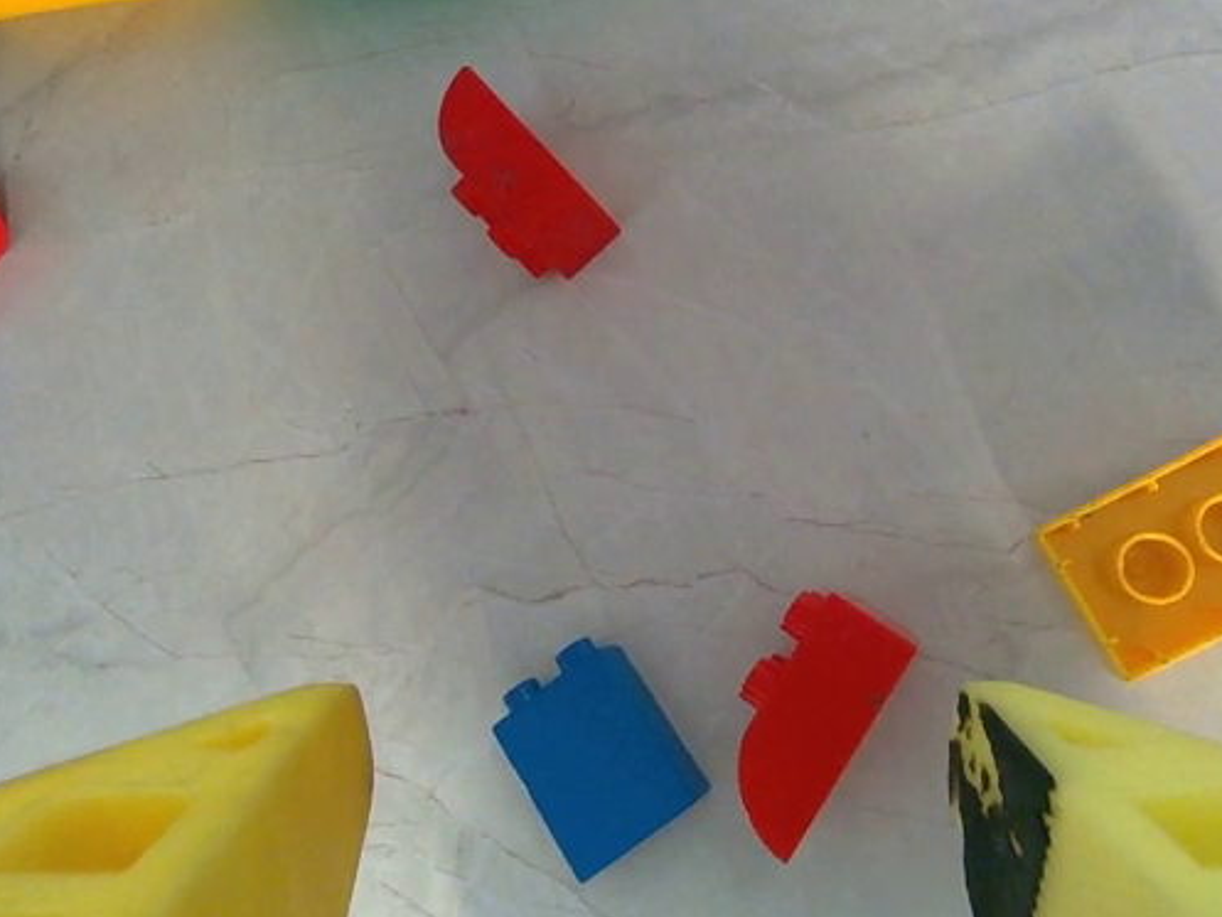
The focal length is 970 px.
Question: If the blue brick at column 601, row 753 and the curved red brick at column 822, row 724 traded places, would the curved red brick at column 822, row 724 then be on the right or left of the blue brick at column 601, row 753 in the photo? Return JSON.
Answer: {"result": "left"}

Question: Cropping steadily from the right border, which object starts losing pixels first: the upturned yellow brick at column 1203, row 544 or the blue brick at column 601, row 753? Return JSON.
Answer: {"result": "the upturned yellow brick"}

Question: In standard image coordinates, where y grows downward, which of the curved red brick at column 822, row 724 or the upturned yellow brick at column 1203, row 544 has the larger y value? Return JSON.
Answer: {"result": "the curved red brick"}

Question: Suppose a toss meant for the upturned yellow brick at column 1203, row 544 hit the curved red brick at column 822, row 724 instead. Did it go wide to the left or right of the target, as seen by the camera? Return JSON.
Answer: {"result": "left"}

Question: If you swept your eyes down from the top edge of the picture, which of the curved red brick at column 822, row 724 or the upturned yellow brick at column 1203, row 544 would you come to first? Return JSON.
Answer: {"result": "the upturned yellow brick"}

